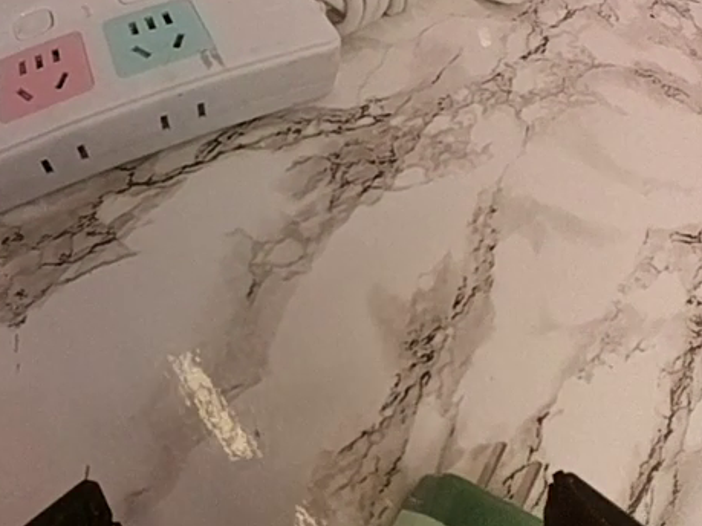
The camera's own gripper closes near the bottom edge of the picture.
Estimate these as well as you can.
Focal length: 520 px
Seen from the hand camera, aiming at the long white power strip at [54, 68] calls for a shift up.
The off-center distance of the long white power strip at [54, 68] from the gripper centerline is 9.3 centimetres to the left.
Along the tool axis, the long white power strip at [54, 68] sits beyond the tool tip by 10.2 centimetres.
